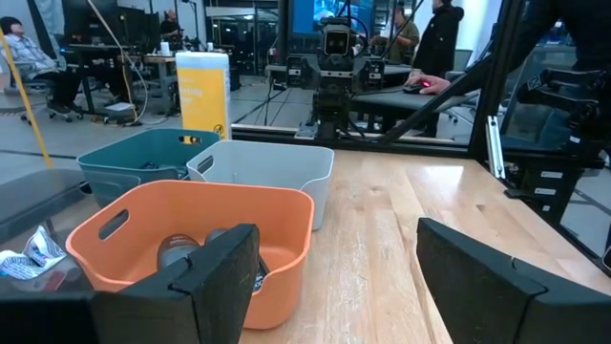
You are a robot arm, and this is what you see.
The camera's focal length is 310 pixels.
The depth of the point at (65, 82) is 361.1 centimeters.
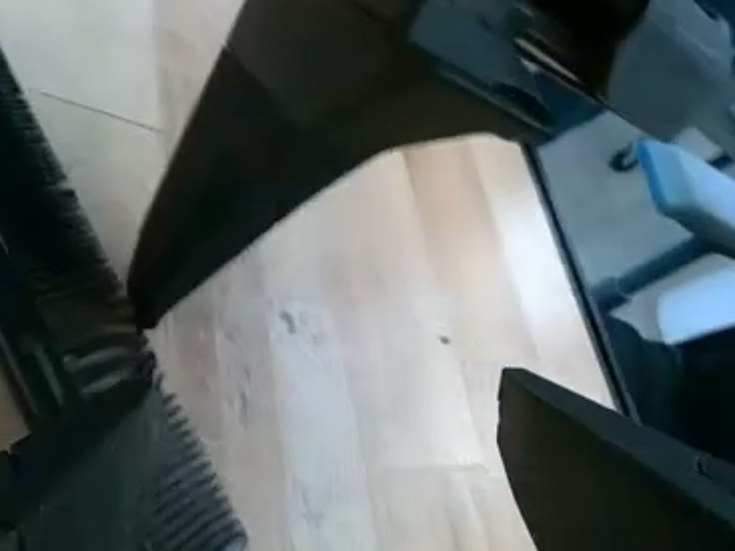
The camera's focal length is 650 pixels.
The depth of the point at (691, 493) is 7.0 centimeters.
